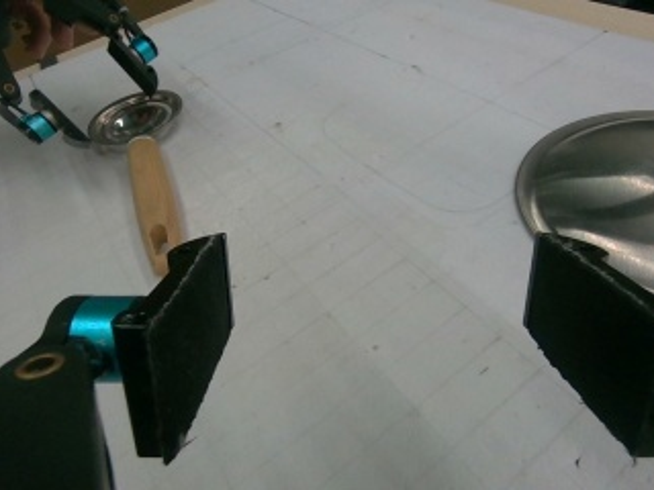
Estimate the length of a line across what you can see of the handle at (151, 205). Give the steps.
Physical size ≈ 2.3 cm
Edge pixels: (135, 209), (175, 200)
Apparent size = sqrt((175 - 135)^2 + (209 - 200)^2) = 41 px
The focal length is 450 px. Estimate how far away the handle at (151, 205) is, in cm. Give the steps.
Depth = focal length * physical size / apparent size = 450 * 2.3 / 41 = 25.2 cm
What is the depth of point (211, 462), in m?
0.168
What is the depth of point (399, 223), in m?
0.235
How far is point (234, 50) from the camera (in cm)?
42.2
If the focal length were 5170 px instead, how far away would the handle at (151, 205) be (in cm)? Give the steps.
Depth = focal length * physical size / apparent size = 5170 * 2.3 / 41 = 290.0 cm
